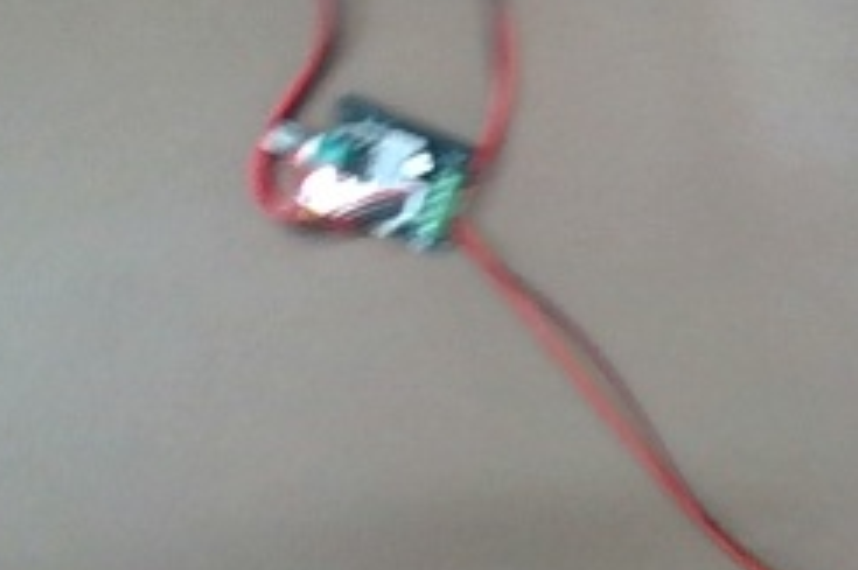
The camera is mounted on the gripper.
Can u tell how long the small circuit board is
Use a full sentence. The longest side of the small circuit board is approximately 5.6 cm.
Width of the small circuit board greater than 8 cm? (Y/N) N
